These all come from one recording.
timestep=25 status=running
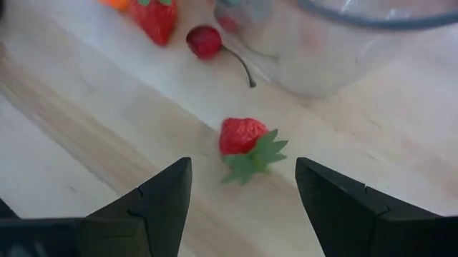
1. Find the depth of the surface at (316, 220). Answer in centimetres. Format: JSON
{"value_cm": 9}
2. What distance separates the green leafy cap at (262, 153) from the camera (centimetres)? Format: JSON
{"value_cm": 13}
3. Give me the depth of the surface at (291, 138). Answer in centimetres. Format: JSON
{"value_cm": 14}
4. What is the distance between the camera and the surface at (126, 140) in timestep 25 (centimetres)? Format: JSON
{"value_cm": 17}
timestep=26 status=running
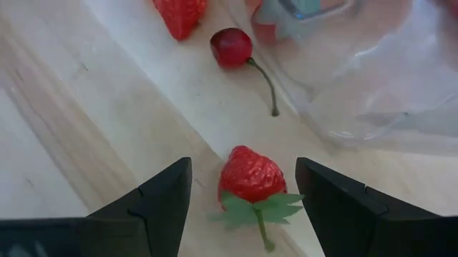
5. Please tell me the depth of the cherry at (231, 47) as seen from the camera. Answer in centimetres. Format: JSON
{"value_cm": 12}
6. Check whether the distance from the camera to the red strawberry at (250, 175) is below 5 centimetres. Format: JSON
{"value": false}
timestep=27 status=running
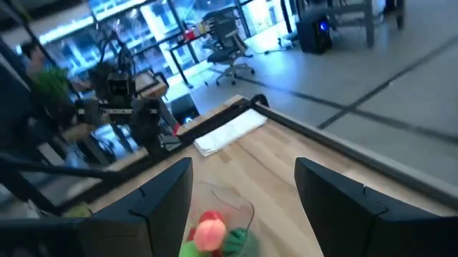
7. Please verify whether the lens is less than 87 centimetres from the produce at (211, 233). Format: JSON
{"value": true}
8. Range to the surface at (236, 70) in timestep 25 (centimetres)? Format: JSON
{"value_cm": 16}
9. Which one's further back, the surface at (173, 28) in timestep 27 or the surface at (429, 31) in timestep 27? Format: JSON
{"value": "surface at (173, 28) in timestep 27"}
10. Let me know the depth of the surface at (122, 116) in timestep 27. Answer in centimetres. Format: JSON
{"value_cm": 54}
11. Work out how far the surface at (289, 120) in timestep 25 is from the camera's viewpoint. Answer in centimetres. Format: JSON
{"value_cm": 15}
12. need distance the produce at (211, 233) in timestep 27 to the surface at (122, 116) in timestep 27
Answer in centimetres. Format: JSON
{"value_cm": 33}
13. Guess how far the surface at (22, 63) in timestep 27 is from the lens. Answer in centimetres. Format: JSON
{"value_cm": 183}
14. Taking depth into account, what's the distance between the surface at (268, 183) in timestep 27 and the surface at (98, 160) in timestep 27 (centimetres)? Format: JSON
{"value_cm": 184}
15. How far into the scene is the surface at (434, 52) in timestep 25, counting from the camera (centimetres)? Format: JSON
{"value_cm": 13}
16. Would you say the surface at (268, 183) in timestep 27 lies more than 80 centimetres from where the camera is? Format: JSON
{"value": false}
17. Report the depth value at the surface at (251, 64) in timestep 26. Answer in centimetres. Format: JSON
{"value_cm": 13}
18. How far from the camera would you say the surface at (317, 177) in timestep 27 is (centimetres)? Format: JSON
{"value_cm": 9}
